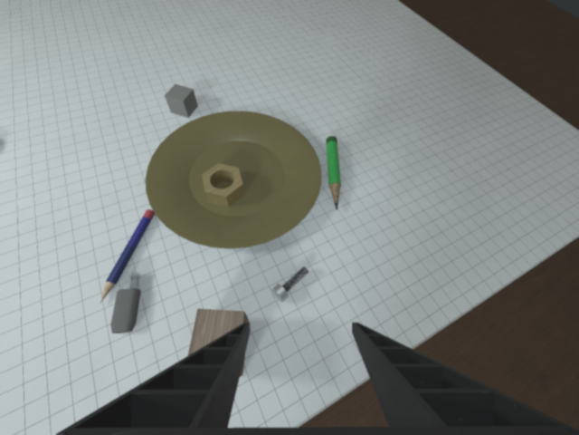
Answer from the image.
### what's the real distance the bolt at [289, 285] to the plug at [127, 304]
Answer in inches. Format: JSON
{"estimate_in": 5.4}

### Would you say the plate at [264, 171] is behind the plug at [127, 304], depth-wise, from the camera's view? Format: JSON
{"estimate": true}

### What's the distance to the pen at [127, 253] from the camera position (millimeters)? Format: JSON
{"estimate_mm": 238}

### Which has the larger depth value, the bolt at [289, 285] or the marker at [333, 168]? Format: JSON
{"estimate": "marker"}

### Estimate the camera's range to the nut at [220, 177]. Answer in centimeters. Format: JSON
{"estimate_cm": 28.1}

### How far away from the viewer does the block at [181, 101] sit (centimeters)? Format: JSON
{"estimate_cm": 31.9}

